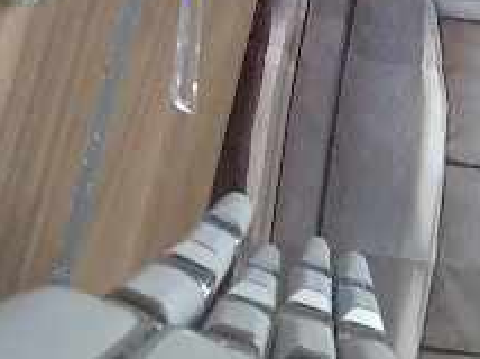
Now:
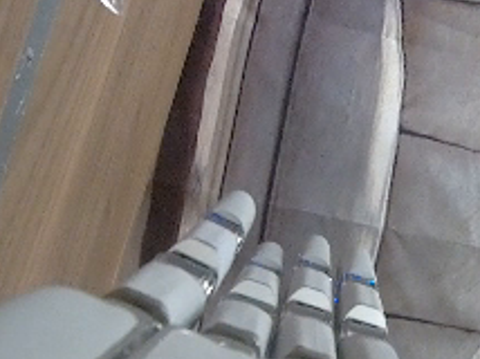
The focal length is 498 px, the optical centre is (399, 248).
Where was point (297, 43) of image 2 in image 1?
[339, 83]
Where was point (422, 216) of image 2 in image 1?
[474, 248]
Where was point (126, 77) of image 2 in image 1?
[180, 138]
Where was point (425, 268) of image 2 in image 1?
[479, 301]
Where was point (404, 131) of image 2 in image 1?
[451, 162]
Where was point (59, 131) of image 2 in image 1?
[123, 204]
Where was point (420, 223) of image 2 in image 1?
[472, 255]
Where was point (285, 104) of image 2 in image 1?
[331, 145]
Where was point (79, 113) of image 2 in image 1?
[140, 183]
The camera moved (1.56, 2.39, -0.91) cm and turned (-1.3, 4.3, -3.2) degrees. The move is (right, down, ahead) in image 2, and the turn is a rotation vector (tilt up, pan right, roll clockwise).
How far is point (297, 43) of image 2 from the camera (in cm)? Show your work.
Same point in image 1: (339, 83)
Lens distortion: small, but non-square pixels can throw off triangulation
Depth ≈ 55.3 cm
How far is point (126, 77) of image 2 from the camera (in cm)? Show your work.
Same point in image 1: (180, 138)
Lens distortion: small, but non-square pixels can throw off triangulation
Depth ≈ 38.7 cm
